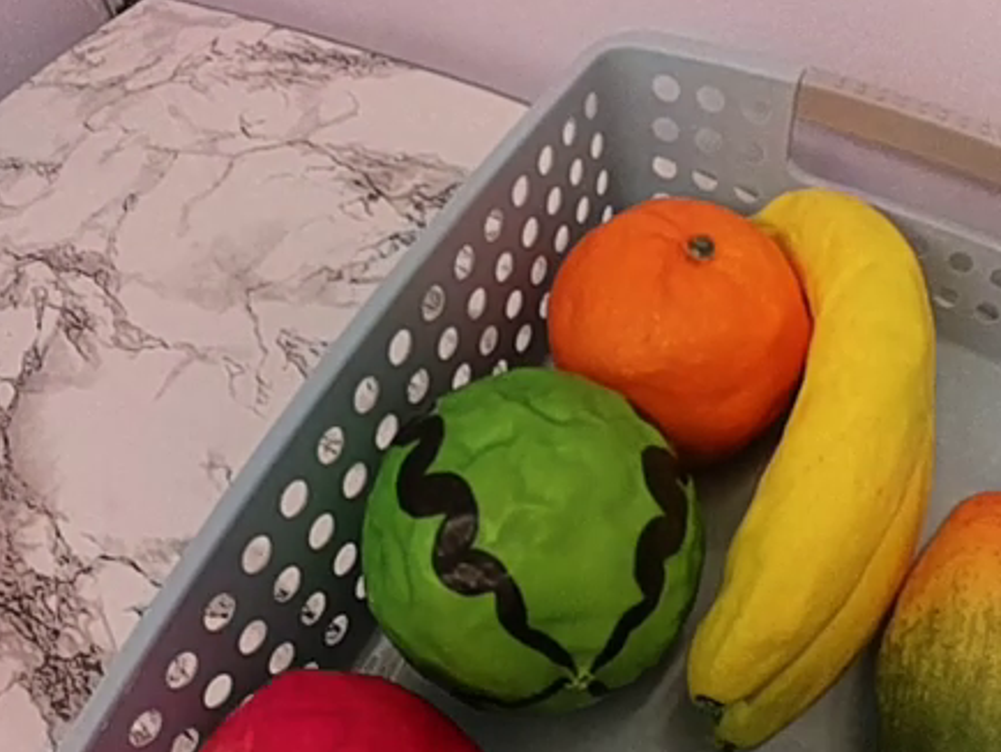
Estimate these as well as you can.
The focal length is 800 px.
If the robot turns its camera a little to the left, does the yellow banana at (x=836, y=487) move toward the middle of the view?
=> no
To bring the watermelon ball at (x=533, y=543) toward the yellow banana, should the gripper drag it rightward in the image?
=> yes
